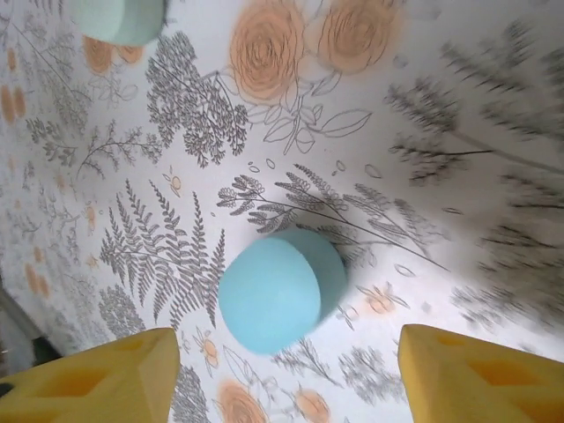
* **farther object (the smooth sky-blue oval plastic shell @ [280, 291] | the floral-printed table sheet @ [493, 132]):** the smooth sky-blue oval plastic shell
* **real distance the floral-printed table sheet @ [493, 132] to the smooth sky-blue oval plastic shell @ [280, 291]:** 8.5 cm
* **nearest to cam (the surface at [143, 198]|the surface at [541, 211]):** the surface at [541, 211]
* **the surface at [163, 119]–the surface at [541, 211] distance:** 18.0 cm
